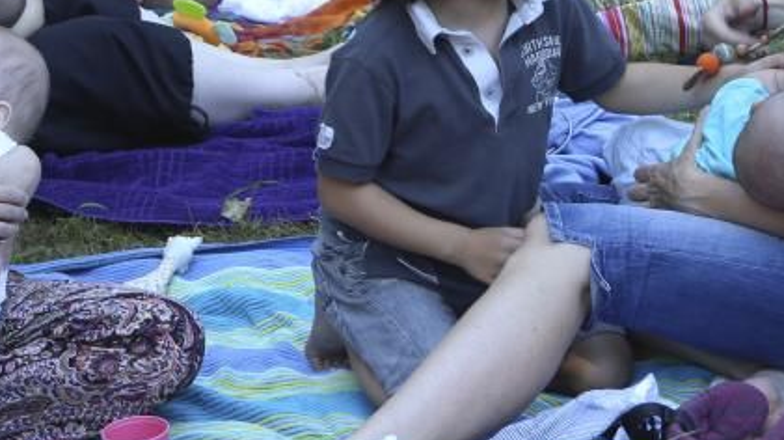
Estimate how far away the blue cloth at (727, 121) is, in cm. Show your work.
Edges: (747, 77), (706, 172)
Actual size ≈ 17.7 cm
Size in the image = √((747 - 706)² + (172 - 77)²) = 103 px
Focal length ≈ 2130 px
Distance from the camera = focal length × actual size / size in the image = 2130 × 17.7 / 103 = 366.0 cm
